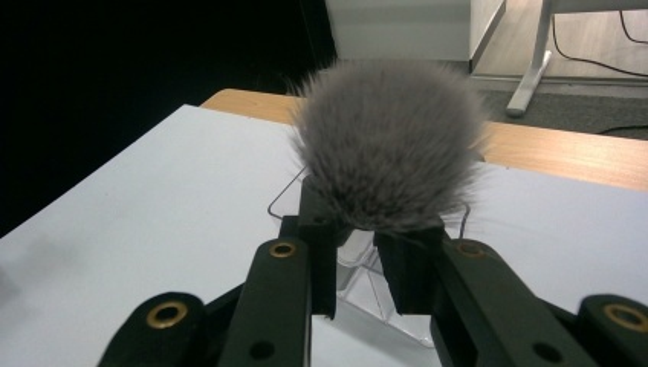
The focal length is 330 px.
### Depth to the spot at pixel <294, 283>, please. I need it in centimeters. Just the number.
6

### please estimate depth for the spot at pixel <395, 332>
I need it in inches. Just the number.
10

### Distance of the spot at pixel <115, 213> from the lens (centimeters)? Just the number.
47

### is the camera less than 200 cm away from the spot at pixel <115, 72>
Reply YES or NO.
YES

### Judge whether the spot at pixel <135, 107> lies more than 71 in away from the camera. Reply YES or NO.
NO

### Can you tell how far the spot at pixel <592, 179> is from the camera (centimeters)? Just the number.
33

